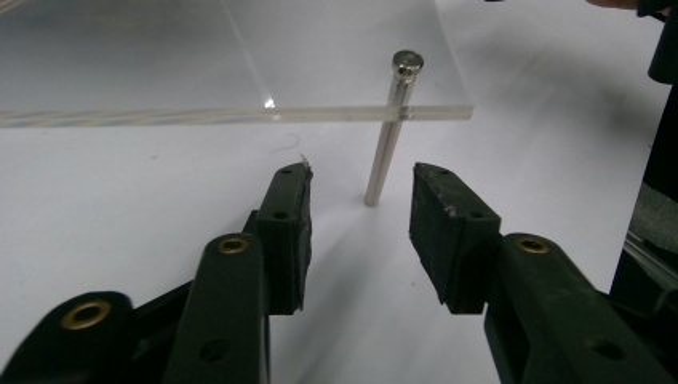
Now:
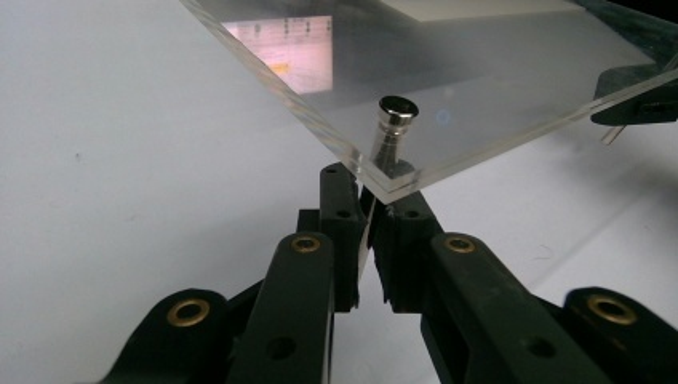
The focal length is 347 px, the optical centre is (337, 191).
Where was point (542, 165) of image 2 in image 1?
[313, 49]
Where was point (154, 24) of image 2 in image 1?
out of view
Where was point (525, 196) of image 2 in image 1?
[280, 85]
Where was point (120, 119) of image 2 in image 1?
out of view
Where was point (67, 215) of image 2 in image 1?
out of view
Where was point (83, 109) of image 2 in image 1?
out of view
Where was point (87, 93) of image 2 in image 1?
out of view
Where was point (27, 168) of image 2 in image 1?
out of view
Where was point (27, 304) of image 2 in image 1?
out of view
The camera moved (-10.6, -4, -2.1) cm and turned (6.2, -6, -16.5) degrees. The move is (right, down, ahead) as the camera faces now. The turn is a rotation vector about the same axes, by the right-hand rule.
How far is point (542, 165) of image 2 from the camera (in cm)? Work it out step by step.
Same point in image 1: (313, 49)
Lens distortion: small
With the camera's turn undone = (313, 49) rotated by (-6.2, 6, 16.5) degrees = (384, 94)
Disparity in x = 384 − 542 = -158 px
Pixels from centre = 384 − 337 = 47 px
Depth = (focal length × move right − pixels from centre × move ahead) ÷ disparity = (347 × (-10.6) − 47 × (-2.1)) ÷ (-158) = (-3678.2 − (-98.7)) ÷ (-158) = -3579.5 ÷ (-158) = 22.7 cm
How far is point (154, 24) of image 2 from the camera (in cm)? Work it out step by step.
Same point in image 1: out of view, so can't triangulate
Depth ≈ 18.7 cm
